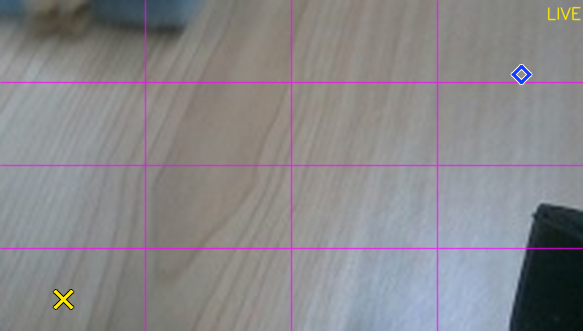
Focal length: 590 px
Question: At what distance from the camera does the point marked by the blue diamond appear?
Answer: 18.0cm

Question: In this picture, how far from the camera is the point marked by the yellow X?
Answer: 12.1cm

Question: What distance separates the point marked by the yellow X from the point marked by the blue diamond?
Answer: 13.8cm

